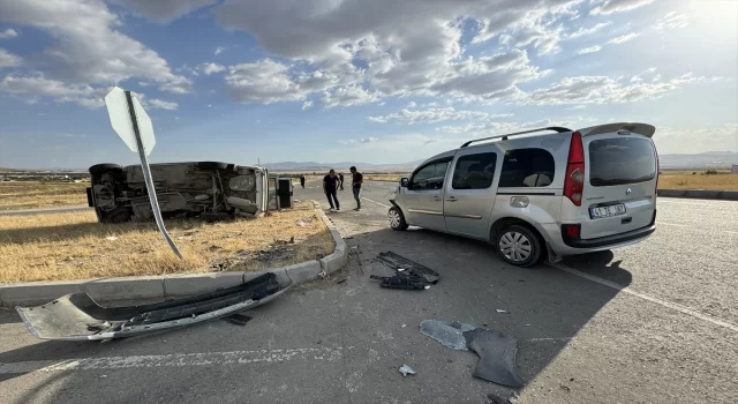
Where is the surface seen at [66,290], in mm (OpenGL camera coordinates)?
(-3465, -1010, -3611)

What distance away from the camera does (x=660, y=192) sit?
584 inches

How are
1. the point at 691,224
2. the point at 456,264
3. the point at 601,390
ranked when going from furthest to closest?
the point at 691,224 > the point at 456,264 > the point at 601,390

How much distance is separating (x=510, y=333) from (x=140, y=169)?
9.72 metres

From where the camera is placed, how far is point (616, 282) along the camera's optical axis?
3.90 m

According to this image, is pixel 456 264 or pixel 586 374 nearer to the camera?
pixel 586 374

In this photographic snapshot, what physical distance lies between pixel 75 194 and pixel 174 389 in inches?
1311

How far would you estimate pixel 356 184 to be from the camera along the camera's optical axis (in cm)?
1156

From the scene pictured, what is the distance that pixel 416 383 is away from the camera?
2.22m

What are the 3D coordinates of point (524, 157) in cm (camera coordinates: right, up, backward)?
(218, 62, -444)

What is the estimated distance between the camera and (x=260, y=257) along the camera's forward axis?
16.0ft

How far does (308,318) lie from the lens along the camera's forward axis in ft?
10.5

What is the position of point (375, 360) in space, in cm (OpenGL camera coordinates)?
(5, -125, -249)

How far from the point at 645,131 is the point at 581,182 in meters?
1.46

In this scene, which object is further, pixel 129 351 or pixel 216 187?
pixel 216 187

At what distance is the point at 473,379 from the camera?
226 cm

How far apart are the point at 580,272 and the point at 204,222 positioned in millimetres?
8559

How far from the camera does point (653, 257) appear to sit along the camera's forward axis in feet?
15.5

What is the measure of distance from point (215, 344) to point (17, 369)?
4.55 ft

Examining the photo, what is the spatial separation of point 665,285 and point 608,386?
246cm

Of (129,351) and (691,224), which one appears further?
(691,224)

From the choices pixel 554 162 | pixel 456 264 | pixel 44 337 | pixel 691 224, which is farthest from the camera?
pixel 691 224

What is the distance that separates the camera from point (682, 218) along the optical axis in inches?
305
